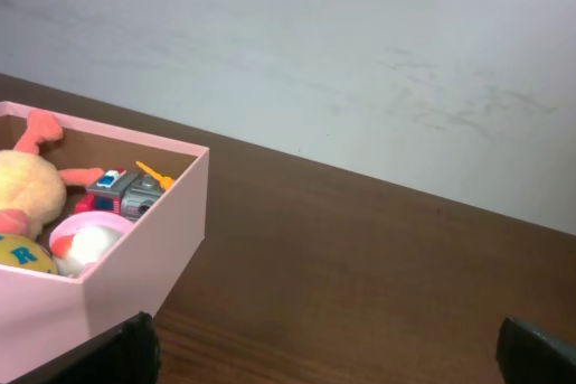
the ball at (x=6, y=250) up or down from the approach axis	down
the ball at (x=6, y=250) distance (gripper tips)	9.1 inches
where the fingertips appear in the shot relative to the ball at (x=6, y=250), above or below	below
